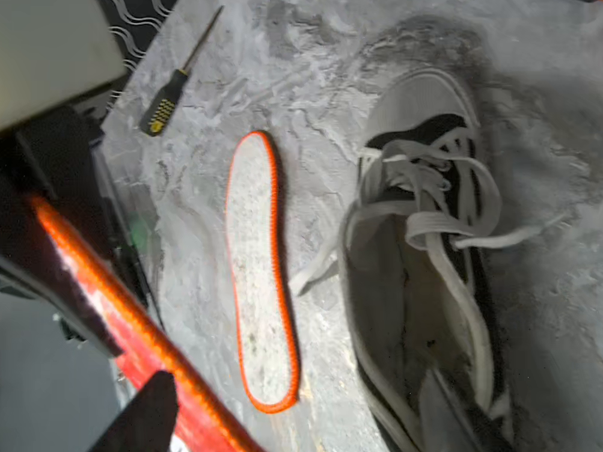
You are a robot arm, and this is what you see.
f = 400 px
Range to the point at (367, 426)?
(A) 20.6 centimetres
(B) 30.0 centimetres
(B)
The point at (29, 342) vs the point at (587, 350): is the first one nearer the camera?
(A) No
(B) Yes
(A)
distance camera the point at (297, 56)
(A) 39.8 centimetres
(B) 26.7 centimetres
(A)
